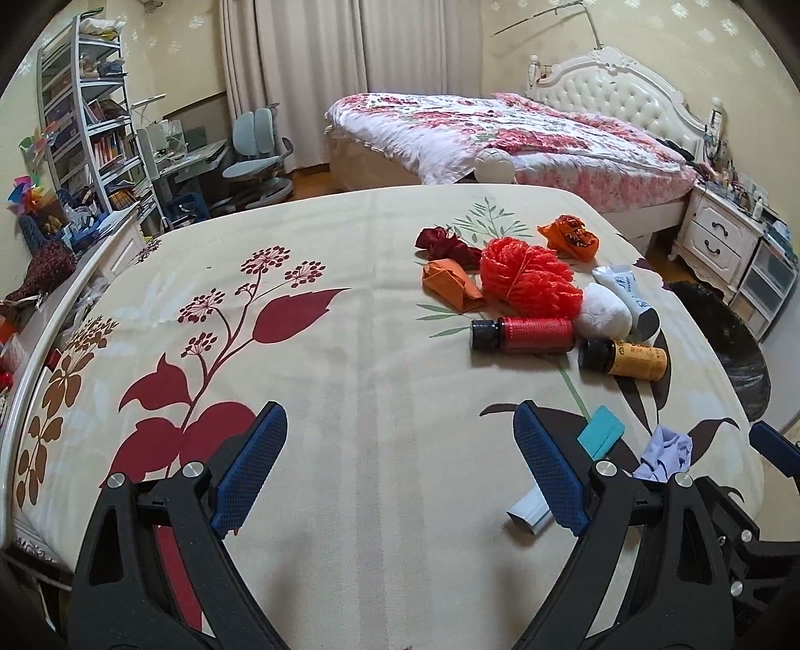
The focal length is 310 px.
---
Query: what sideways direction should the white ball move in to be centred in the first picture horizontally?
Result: left
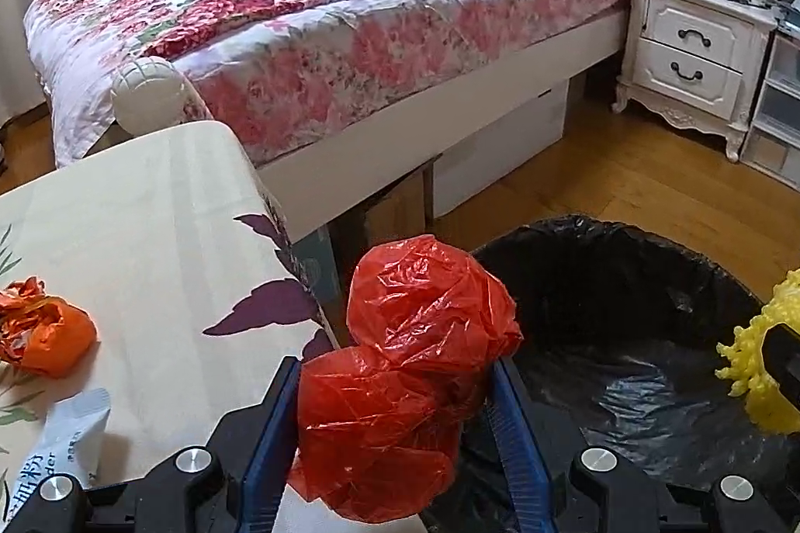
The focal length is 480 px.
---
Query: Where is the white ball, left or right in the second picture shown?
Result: left
